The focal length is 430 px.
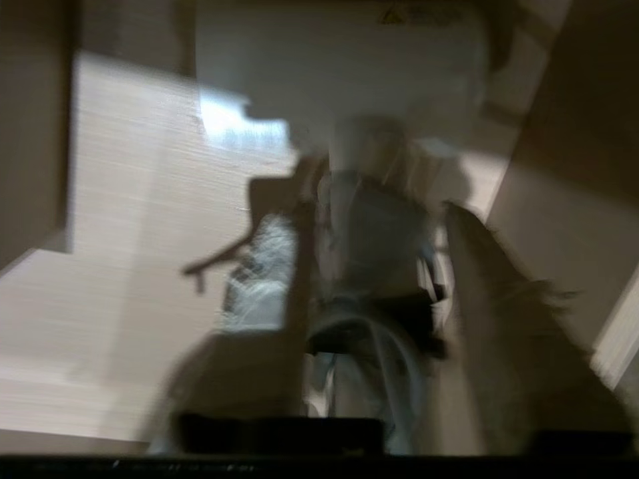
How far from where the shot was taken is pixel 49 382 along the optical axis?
0.956ft

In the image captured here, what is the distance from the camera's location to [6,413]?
298mm

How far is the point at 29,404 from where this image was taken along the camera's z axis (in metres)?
0.296

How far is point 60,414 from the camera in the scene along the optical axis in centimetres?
30.1
